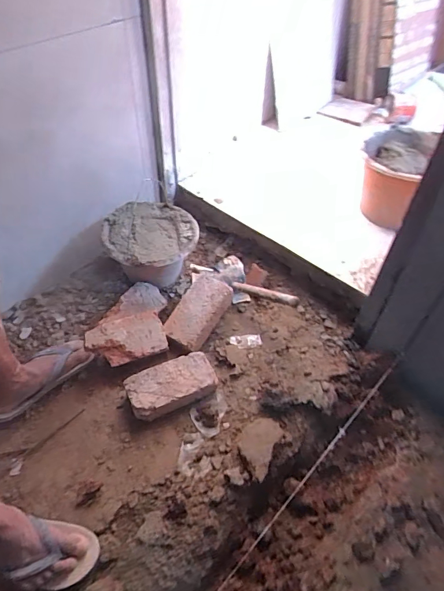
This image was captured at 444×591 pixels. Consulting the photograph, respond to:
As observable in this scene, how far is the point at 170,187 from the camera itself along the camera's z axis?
4.422ft

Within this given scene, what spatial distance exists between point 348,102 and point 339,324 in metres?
1.086

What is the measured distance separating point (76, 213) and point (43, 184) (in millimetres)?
134

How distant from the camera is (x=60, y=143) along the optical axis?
1018 mm

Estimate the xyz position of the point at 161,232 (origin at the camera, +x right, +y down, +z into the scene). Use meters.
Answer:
(-0.165, -0.171, 1.135)

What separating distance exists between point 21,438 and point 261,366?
56.8 centimetres

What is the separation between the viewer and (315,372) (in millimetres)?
998

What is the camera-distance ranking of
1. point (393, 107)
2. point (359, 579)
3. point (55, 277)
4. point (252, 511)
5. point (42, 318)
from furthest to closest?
point (393, 107) > point (55, 277) > point (42, 318) > point (252, 511) > point (359, 579)

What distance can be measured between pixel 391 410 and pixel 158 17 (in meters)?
1.086

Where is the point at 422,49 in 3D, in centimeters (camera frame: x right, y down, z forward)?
(85.9, -105.4, 177.6)

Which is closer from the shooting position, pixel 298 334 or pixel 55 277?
pixel 298 334

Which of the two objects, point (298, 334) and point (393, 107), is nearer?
point (298, 334)

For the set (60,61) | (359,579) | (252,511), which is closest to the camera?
(359,579)

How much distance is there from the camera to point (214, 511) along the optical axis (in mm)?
777

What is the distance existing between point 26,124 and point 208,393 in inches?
29.14

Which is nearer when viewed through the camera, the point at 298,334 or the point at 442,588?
the point at 442,588

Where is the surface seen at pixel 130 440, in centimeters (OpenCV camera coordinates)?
(-19.4, 30.7, 88.1)

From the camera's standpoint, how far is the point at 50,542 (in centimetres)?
72.1

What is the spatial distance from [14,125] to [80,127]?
156 millimetres

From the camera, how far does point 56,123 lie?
0.982 metres

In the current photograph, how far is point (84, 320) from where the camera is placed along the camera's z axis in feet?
3.688

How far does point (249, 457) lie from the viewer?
85.2 cm

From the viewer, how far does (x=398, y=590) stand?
2.354 ft
